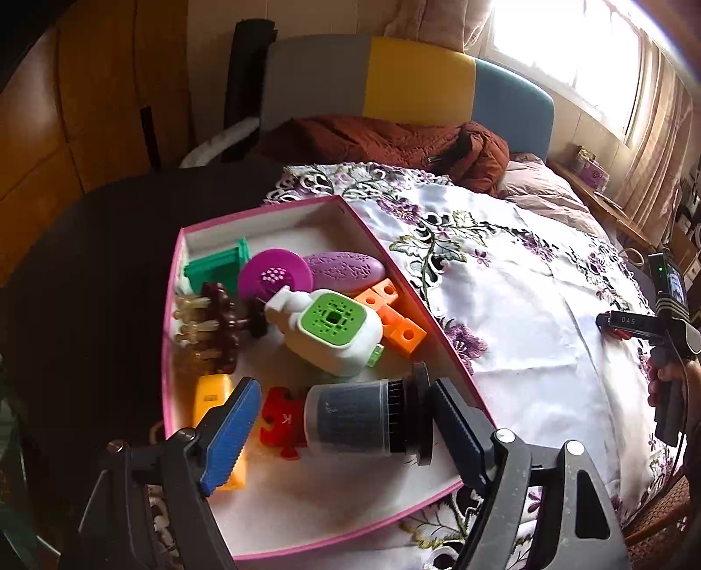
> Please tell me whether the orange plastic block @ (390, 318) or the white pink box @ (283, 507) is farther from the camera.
orange plastic block
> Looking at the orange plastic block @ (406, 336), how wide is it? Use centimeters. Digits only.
2.0
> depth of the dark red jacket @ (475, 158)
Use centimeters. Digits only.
57.1
